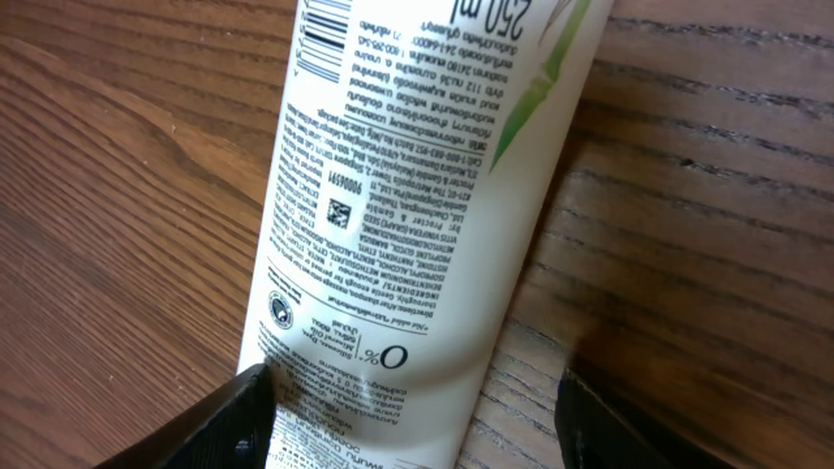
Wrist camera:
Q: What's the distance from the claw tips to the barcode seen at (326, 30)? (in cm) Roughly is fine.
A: 7
